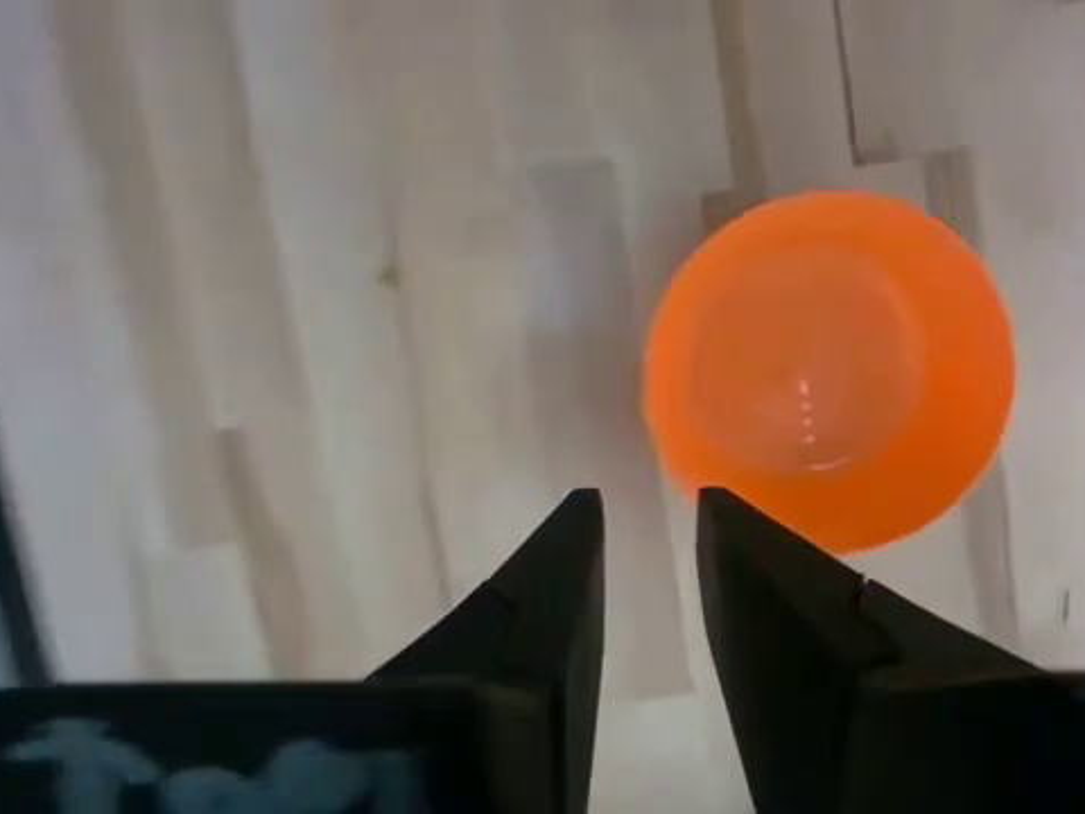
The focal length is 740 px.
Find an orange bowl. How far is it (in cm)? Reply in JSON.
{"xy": [830, 369], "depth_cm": 27.8}
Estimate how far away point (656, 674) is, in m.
0.30
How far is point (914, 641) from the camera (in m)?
0.06
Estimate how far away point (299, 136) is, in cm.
28.0
